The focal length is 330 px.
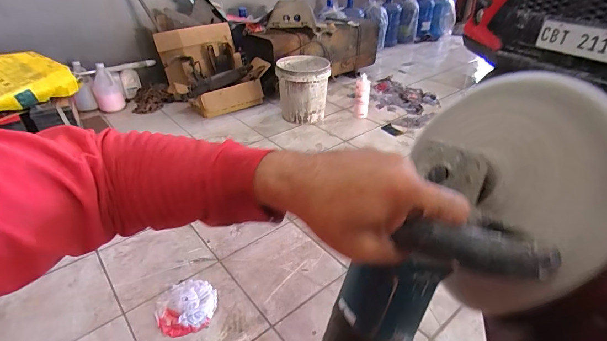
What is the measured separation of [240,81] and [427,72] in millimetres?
1450

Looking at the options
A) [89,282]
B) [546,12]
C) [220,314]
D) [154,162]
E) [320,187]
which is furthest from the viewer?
[546,12]

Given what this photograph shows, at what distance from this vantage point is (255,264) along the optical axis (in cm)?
107.5

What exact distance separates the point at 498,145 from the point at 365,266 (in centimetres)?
19.0

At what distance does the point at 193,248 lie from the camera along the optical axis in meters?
1.117

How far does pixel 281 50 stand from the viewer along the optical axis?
2102 mm

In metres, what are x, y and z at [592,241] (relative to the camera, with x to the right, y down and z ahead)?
(0.229, 0.056, 0.264)

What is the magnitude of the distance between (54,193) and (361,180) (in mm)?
239

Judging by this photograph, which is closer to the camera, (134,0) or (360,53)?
(134,0)

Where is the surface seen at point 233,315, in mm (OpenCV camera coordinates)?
(-194, 405, 928)

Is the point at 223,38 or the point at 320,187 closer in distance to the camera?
the point at 320,187

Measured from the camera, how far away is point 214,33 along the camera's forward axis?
201.2cm

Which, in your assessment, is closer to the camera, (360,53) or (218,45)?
(218,45)

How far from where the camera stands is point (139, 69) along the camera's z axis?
204.3 centimetres

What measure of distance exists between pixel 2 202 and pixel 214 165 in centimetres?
14.2

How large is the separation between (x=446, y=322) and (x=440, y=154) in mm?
762

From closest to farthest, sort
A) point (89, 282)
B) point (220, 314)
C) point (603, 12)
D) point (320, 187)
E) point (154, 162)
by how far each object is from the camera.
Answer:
point (320, 187) < point (154, 162) < point (220, 314) < point (89, 282) < point (603, 12)

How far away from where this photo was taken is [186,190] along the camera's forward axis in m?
0.285

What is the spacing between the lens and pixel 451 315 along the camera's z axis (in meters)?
0.919

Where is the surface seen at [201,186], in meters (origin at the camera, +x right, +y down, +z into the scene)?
(-0.085, 0.014, 0.277)

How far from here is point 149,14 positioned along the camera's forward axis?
195.5 centimetres

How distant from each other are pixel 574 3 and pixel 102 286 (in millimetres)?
2354

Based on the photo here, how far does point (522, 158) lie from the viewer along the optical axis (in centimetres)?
33.0
